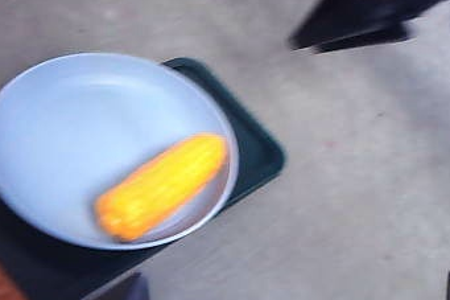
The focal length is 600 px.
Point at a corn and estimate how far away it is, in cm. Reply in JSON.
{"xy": [161, 185], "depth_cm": 50.3}
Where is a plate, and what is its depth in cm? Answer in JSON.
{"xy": [66, 122], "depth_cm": 54.3}
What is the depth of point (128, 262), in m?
0.48
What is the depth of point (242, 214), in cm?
55.2
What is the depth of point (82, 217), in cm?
49.1
